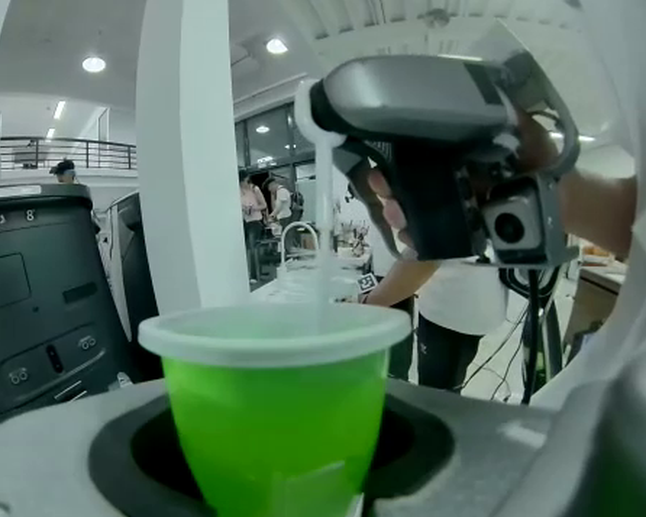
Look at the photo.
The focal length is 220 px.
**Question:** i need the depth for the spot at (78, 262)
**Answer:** 40.1 centimeters

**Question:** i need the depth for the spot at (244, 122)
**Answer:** 555.9 centimeters

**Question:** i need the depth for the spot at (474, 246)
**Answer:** 12.9 centimeters

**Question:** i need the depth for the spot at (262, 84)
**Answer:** 438.0 centimeters

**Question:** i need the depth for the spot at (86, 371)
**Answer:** 37.1 centimeters

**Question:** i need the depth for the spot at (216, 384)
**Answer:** 4.8 centimeters

